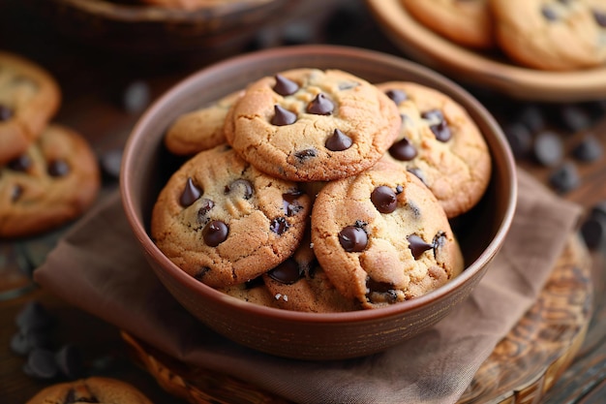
Length of the straight line joining the chocolate chip cookie at (312, 125) and the surface at (24, 124)? Tell me briefly.
19.2 cm
Find the distance between the chocolate chip cookie at (312, 125) and the camera. Tell me briefly.
Depth: 38.8 cm.
How much larger is the depth of the surface at (35, 201) than that of the surface at (391, 166)? Tell me briefly.
Looks like 11.1 cm.
Estimate how far from the lens the surface at (130, 261) is. Tell me briefly.
I'd say 45.4 cm.
Say the depth of the surface at (24, 124). Tell me briefly.
The camera is 50.9 cm from the surface at (24, 124).
Measure how far the surface at (391, 166) and the surface at (130, 261) are from each other. Tell me briefly.
Approximately 13.8 cm.
